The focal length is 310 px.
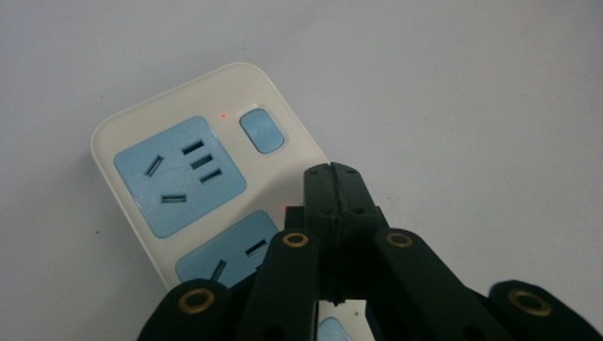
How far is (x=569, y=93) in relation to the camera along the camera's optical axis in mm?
194

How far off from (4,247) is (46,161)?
0.117ft

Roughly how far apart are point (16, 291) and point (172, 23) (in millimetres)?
135

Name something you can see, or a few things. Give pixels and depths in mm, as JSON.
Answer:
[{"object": "switch", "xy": [260, 128], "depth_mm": 120}]

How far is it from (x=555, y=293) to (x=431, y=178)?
8.1 cm

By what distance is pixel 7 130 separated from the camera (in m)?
0.129

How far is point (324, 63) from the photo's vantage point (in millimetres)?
168

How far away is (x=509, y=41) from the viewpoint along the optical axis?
0.651 ft

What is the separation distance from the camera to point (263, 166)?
11.6 centimetres

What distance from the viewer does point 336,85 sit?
165mm

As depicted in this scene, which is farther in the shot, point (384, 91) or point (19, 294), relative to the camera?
point (384, 91)

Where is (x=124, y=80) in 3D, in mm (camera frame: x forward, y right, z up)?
(145, -84, 43)

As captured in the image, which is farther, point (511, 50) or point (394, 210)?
point (511, 50)

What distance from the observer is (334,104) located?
6.34 inches

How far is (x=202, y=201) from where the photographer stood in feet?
0.349

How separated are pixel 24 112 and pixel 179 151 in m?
0.081

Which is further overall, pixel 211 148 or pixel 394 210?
pixel 394 210

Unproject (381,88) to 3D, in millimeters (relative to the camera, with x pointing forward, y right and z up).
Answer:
(169, 44, 45)
